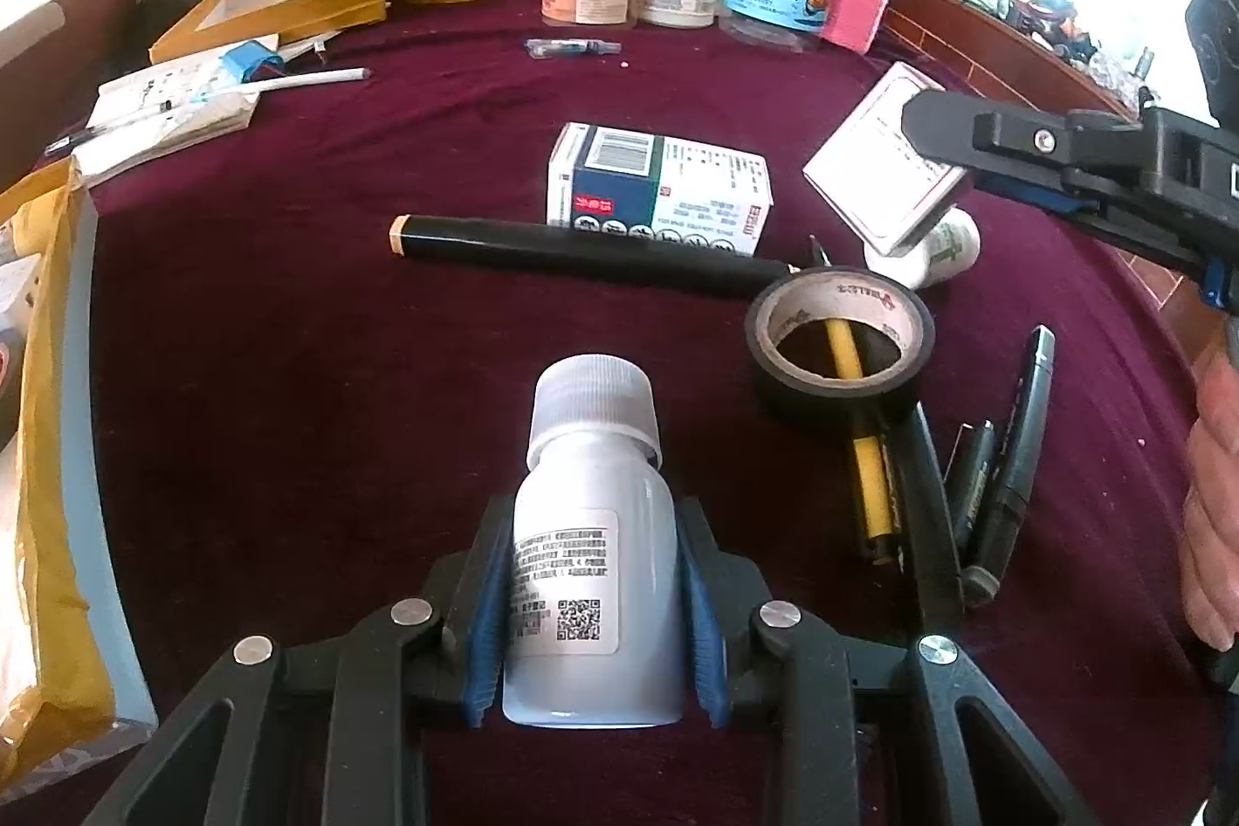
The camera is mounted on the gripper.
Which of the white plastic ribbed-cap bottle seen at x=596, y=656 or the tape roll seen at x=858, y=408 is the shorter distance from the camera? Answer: The white plastic ribbed-cap bottle
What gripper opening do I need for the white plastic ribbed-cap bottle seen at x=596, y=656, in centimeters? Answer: About 3.0 centimeters
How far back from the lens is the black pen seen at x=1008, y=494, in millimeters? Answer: About 125 millimeters
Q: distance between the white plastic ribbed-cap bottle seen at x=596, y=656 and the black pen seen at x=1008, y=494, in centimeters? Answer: About 13.7 centimeters
